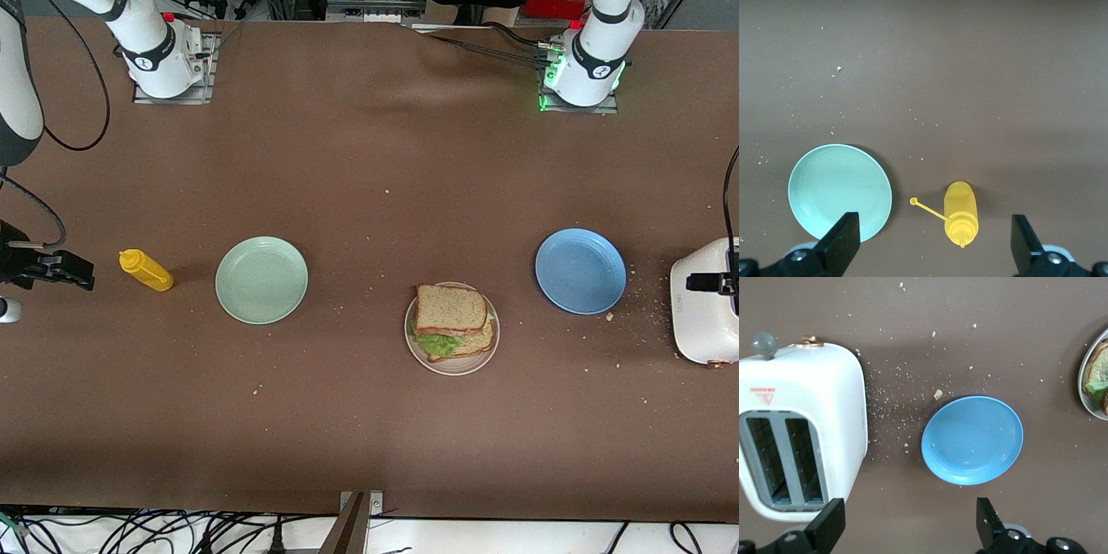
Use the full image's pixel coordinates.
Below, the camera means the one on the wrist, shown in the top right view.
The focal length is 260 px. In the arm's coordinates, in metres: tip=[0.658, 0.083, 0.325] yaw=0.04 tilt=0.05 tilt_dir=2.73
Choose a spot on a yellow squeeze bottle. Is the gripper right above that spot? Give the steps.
Yellow squeeze bottle: at (960, 214)
Going straight down, the gripper lands at: (955, 140)
Error right in the image ≈ 0.011 m
Error up in the image ≈ -0.080 m
Image right, in the arm's axes = (cos(yaw), sin(yaw)) = (cos(0.04), sin(0.04)) = (0.999, 0.040)
Image up, in the arm's axes = (-sin(yaw), cos(yaw)) = (-0.040, 0.999)
Move = error right * image right + error up * image up = 0.011 * (0.999, 0.040) + (-0.080) * (-0.040, 0.999) = (0.014, -0.079) m
New position = tip + move = (0.658, 0.083) + (0.014, -0.079) = (0.672, 0.004) m
Distance to move = sqrt(0.014^2 + (-0.079)^2) = 0.080 m
Lined up (within 0.02 m)? 0.080 >= 0.02, so no
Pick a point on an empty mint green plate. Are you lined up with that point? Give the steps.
Empty mint green plate: at (839, 192)
Going straight down, the gripper lands at: (955, 140)
Error right in the image ≈ -0.229 m
Error up in the image ≈ -0.101 m
Image right, in the arm's axes = (cos(yaw), sin(yaw)) = (cos(0.04), sin(0.04)) = (0.999, 0.040)
Image up, in the arm's axes = (-sin(yaw), cos(yaw)) = (-0.040, 0.999)
Move = error right * image right + error up * image up = -0.229 * (0.999, 0.040) + (-0.101) * (-0.040, 0.999) = (-0.225, -0.110) m
New position = tip + move = (0.658, 0.083) + (-0.225, -0.110) = (0.433, -0.027) m
Distance to move = sqrt((-0.225)^2 + (-0.110)^2) = 0.250 m
Lined up (within 0.02 m)? 0.250 >= 0.02, so no
